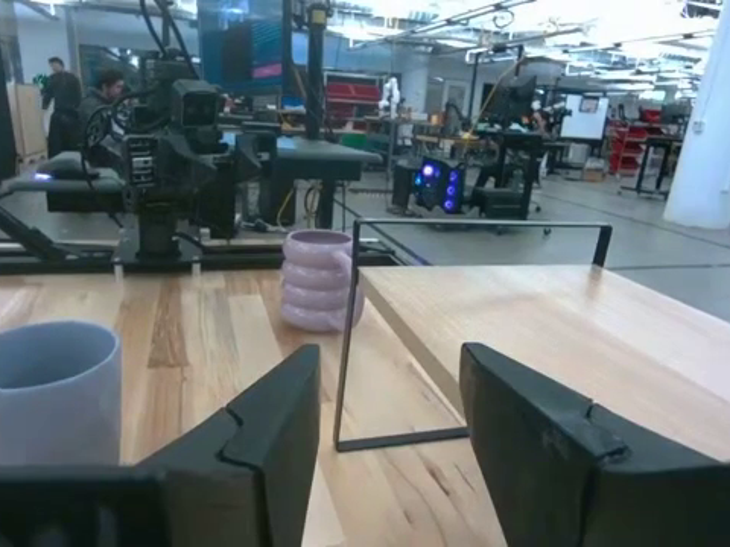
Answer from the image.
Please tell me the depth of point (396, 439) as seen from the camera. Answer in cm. Measured from the camera, point (396, 439) is 40 centimetres away.
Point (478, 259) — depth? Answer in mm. Point (478, 259) appears at a camera distance of 4080 millimetres.
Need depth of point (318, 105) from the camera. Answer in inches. The range from the camera to point (318, 105) is 63 inches.
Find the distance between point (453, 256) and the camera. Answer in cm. Along the camera's viewing axis, point (453, 256) is 408 centimetres out.
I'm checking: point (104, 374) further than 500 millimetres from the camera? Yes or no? no
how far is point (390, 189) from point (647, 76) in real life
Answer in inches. As the crow flies, point (647, 76) to point (390, 189) is 125 inches.
